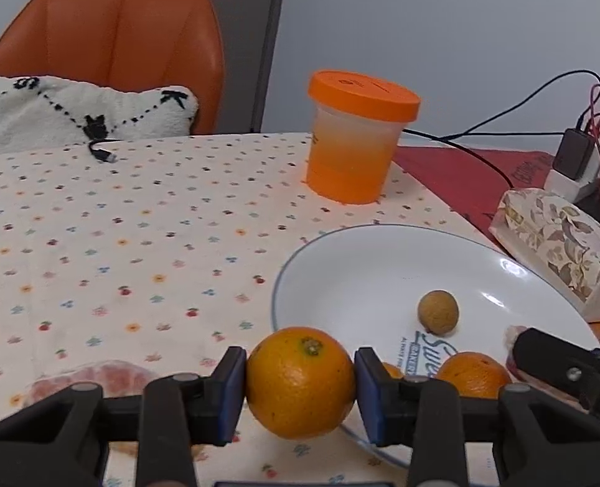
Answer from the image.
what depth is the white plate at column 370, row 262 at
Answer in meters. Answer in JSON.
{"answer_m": 0.299}

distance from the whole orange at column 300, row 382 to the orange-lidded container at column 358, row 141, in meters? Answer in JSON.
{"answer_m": 0.292}

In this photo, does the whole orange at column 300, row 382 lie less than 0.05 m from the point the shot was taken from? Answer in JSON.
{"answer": false}

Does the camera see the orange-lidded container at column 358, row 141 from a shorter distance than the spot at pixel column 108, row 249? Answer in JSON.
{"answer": false}

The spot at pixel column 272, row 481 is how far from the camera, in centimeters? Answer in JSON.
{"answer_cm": 18.2}

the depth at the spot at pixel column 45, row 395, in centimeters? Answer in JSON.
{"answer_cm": 17.5}

